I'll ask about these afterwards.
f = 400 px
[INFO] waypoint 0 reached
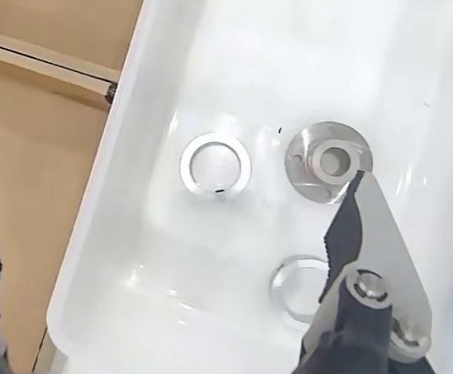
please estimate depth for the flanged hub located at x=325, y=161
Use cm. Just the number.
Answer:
27.6
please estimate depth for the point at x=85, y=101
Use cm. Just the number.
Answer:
28.2
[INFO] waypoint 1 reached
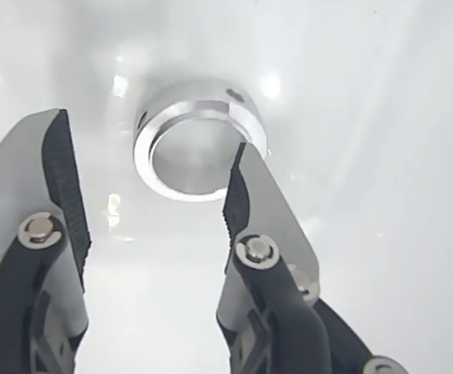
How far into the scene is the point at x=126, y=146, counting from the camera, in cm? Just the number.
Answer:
15.4
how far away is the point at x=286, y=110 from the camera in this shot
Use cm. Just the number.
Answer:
15.7
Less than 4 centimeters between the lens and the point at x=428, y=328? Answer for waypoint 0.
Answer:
No
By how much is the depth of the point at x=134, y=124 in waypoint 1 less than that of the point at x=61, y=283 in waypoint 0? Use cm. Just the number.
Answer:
5.9
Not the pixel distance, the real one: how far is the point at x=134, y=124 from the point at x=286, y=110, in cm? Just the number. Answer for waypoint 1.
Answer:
5.8
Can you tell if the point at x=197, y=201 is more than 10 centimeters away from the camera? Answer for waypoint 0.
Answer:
Yes
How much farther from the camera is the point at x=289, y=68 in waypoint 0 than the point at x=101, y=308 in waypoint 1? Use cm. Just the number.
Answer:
6.1
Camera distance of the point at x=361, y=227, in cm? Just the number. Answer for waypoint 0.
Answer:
10.6
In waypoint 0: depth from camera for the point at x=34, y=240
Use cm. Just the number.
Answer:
29.5
